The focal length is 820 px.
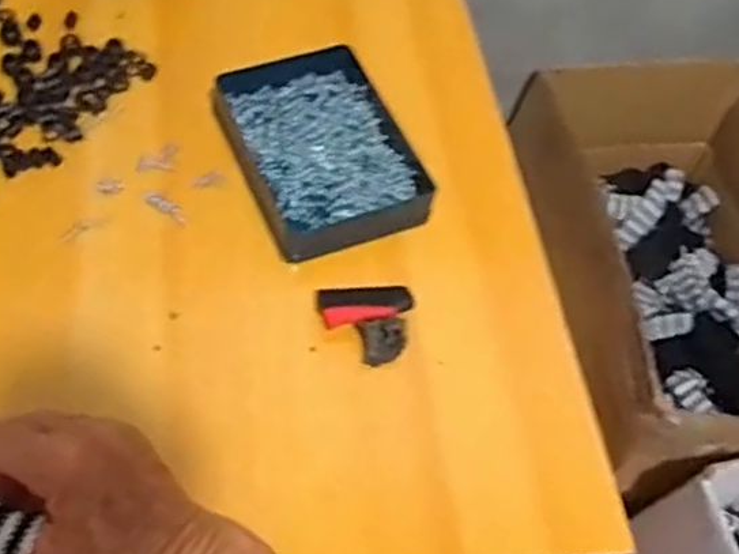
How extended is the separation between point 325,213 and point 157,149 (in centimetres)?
12.8

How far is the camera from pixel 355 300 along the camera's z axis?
1.686 feet

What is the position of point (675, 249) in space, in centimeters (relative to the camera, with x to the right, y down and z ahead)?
(39.0, -3.6, 112.3)

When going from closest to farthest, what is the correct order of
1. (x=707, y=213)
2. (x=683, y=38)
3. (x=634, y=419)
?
(x=634, y=419) < (x=683, y=38) < (x=707, y=213)

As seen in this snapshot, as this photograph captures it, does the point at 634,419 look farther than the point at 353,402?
Yes

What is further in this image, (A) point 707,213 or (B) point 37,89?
(A) point 707,213

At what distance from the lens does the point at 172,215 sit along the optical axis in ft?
1.733

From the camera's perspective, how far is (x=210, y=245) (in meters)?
0.520

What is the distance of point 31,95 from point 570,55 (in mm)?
655

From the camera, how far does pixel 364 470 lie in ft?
1.523

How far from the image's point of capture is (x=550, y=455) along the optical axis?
0.474 metres

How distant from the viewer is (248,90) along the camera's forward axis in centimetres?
57.8

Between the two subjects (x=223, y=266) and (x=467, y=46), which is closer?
(x=223, y=266)

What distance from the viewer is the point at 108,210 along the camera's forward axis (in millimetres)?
522

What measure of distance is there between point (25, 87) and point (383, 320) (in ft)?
1.006

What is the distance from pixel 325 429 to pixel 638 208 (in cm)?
78.7

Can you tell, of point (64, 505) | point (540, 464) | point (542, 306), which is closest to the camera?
point (64, 505)

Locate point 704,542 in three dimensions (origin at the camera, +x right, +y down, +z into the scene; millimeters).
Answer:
(289, 233, 762)

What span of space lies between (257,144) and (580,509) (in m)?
0.304

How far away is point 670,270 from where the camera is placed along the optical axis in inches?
43.64

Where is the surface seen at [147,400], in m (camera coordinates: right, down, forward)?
(-0.132, 0.073, 0.468)

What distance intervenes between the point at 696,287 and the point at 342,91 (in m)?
0.670

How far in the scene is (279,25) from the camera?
2.135ft
